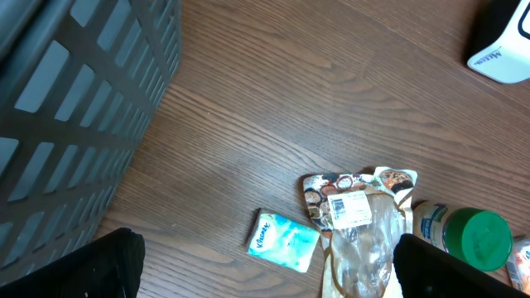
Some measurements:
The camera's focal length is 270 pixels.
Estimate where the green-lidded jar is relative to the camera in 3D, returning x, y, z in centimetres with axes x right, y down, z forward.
[21.9, 8.8, 28.8]
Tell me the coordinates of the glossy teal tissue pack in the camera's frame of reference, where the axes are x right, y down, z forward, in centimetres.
[1.9, 10.4, 30.9]
